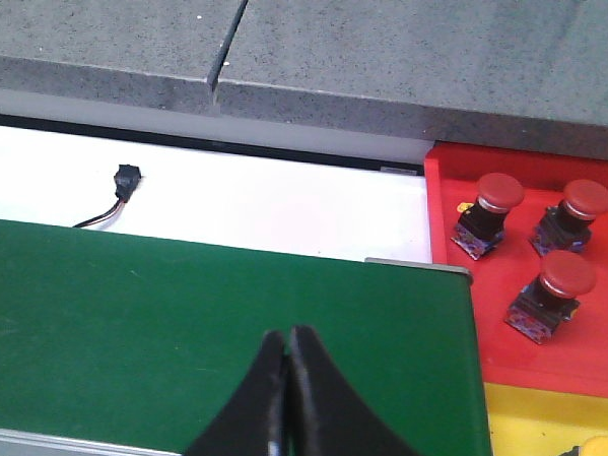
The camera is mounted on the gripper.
As the gripper's camera sees it, which way, up or down, to aim at the yellow tray at column 531, row 428?
down
if the hand moves 50 centimetres straight ahead, does it still fall short of the yellow tray at column 531, row 428
Yes or no?
no
What lateral offset separates the belt at column 166, row 325 from the gripper's fingertips in cm?
left 8.2 centimetres
Need the left-right offset of the yellow tray at column 531, row 428 wrt the fingertips. Answer in cm.
right 17.4 centimetres
What is the Euclidean distance from the gripper fingertips to the red tray at column 450, row 203 in cm?
42.1 centimetres
how far till the fingertips are even with the belt at column 166, row 325
Answer in cm.
18.9 centimetres
